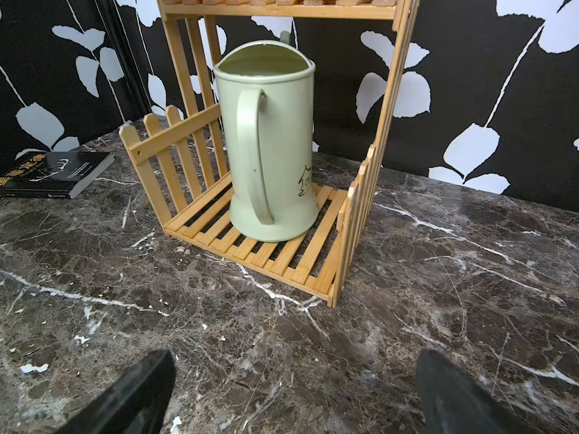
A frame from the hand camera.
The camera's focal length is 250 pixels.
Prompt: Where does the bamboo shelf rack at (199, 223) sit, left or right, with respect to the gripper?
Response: left

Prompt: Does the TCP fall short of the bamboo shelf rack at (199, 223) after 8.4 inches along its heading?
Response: Yes

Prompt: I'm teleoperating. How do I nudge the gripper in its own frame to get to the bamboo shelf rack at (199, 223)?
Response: 5.9 inches left, then 4.0 inches down, then 11.4 inches forward

